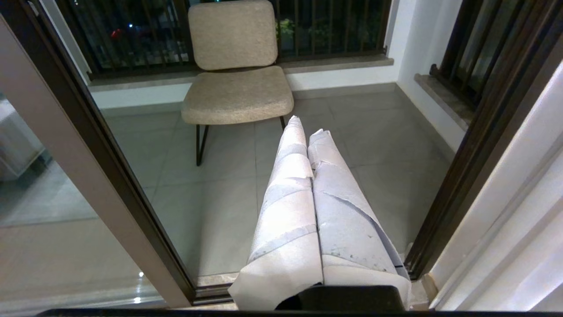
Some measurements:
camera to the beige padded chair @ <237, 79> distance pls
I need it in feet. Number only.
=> 5.8
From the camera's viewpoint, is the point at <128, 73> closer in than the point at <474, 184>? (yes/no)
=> no
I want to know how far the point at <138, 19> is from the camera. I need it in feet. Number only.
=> 6.2
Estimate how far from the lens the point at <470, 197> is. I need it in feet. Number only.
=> 2.5
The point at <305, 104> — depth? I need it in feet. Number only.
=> 7.1
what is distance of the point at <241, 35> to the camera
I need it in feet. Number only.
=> 5.8
